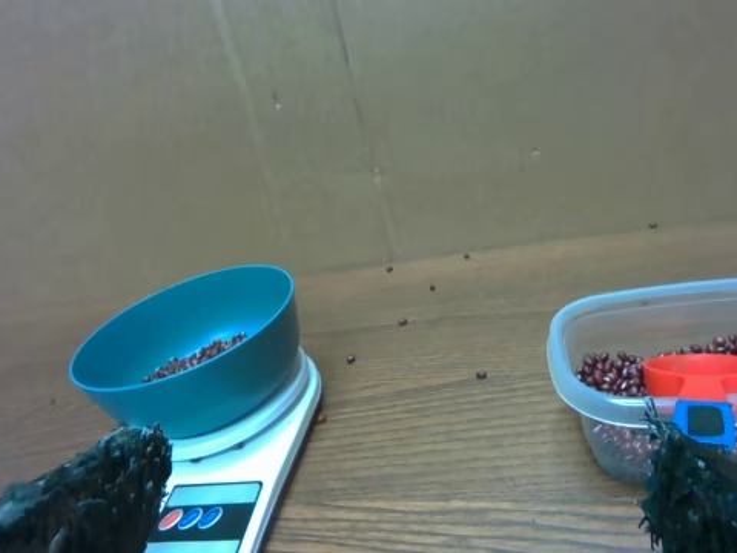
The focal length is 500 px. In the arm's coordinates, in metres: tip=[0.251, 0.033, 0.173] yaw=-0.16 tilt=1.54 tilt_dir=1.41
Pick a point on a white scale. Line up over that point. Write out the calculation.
White scale: pixel (231, 463)
Where the gripper would land: below the picture
Error right in the picture ≈ -0.163 m
Error up in the picture ≈ 0.178 m
Picture right, in the arm's axes = (cos(yaw), sin(yaw)) = (cos(-0.16), sin(-0.16)) = (0.987, -0.159)
Picture up, in the arm's axes = (-sin(yaw), cos(yaw)) = (0.159, 0.987)
Move = error right × picture right + error up × picture up = -0.163 × (0.987, -0.159) + 0.178 × (0.159, 0.987) = (-0.133, 0.202) m
New position = tip + move = (0.251, 0.033) + (-0.133, 0.202) = (0.118, 0.235) m
Distance to move = √((-0.133)² + 0.202²) = 0.242 m
Lined up to begin with (within 0.02 m)? 0.242 ≥ 0.02, so no
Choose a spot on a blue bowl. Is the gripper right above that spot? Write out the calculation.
Blue bowl: pixel (235, 300)
Where the gripper would land: below the picture
Error right in the picture ≈ -0.191 m
Error up in the picture ≈ 0.327 m
Picture right, in the arm's axes = (cos(yaw), sin(yaw)) = (cos(-0.16), sin(-0.16)) = (0.987, -0.159)
Picture up, in the arm's axes = (-sin(yaw), cos(yaw)) = (0.159, 0.987)
Move = error right × picture right + error up × picture up = -0.191 × (0.987, -0.159) + 0.327 × (0.159, 0.987) = (-0.137, 0.353) m
New position = tip + move = (0.251, 0.033) + (-0.137, 0.353) = (0.114, 0.386) m
Distance to move = √((-0.137)² + 0.353²) = 0.379 m
Lined up (within 0.02 m)? 0.379 ≥ 0.02, so no
